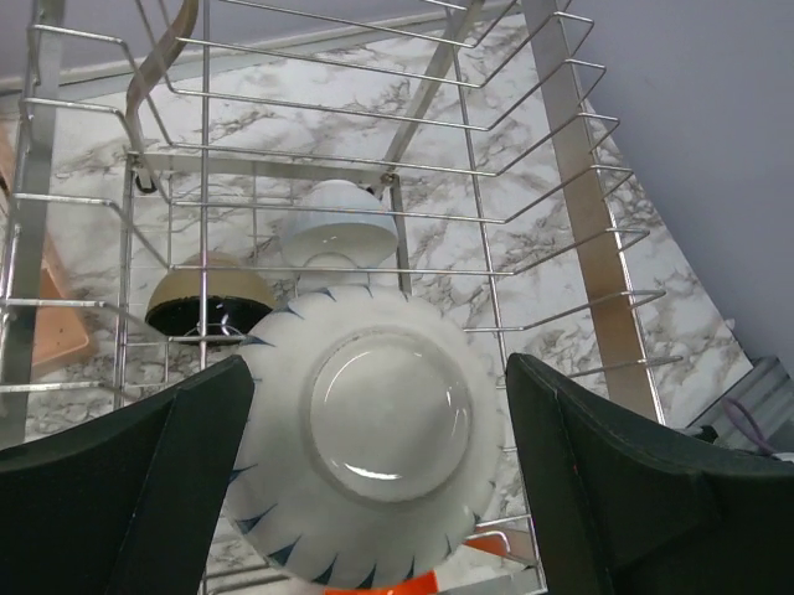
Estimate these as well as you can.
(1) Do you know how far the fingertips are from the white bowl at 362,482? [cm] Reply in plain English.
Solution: The gap between the jaw tips and the white bowl at 362,482 is about 3.5 cm.
